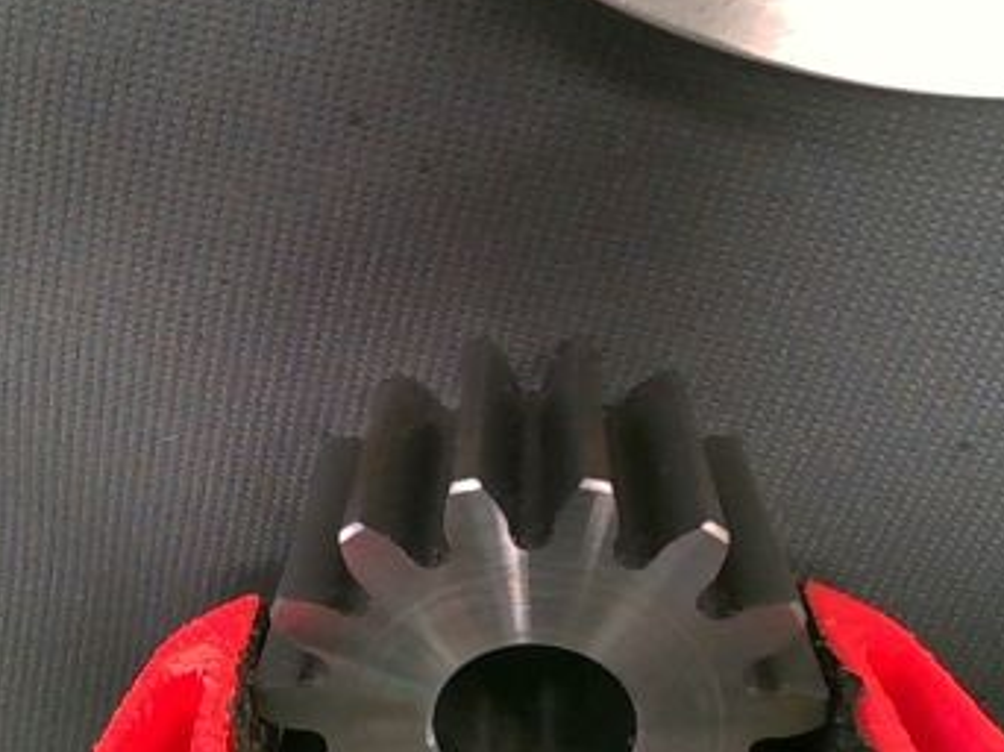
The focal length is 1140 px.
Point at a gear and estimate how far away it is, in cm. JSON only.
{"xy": [541, 703], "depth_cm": 8.9}
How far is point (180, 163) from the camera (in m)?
0.09
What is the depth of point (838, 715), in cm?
8.0
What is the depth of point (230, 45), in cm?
8.9
